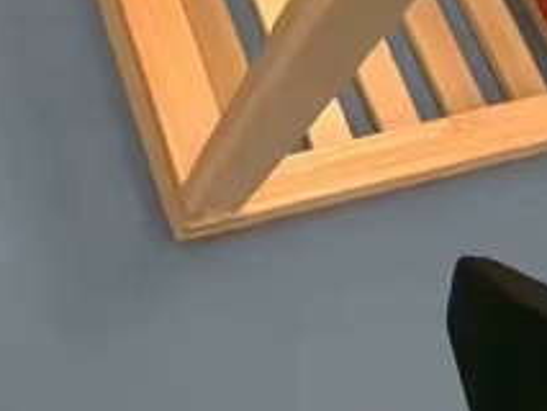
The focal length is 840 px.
1. How far off is the surface at 196,50 from whoever took this picture? Spell it out.
Twenty-five centimetres.
2. Estimate how far from the lens the surface at 209,263 is. Spell it out.
Twenty-six centimetres.
3. What's the length of the vector from the surface at 399,160 to the surface at 68,75? Spell it out.
Eleven centimetres.
